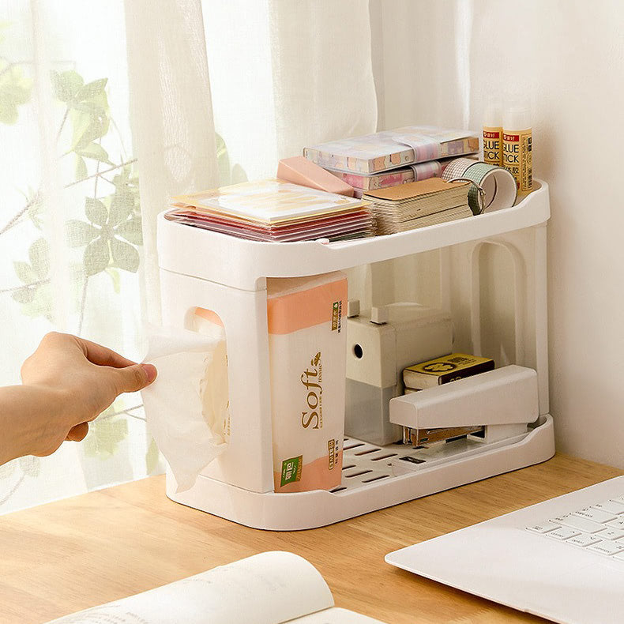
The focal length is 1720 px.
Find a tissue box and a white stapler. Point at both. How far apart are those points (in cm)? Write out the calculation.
Tissue box: at (306, 380), depth ~ 140.4 cm
White stapler: at (471, 408), depth ~ 150.0 cm
Offset across the image ~ 14.6 cm
Depth offset = 150.0 - 140.4 = 9.6 cm
Distance = sqrt(offset across the image**2 + depth offset**2) = sqrt(14.6**2 + 9.6**2) = 17.5 cm
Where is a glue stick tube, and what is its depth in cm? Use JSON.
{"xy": [518, 147], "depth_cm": 150.5}
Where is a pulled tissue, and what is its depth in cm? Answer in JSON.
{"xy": [188, 400], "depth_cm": 136.3}
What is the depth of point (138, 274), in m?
1.54
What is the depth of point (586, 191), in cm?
151.5
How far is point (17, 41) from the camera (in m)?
1.44
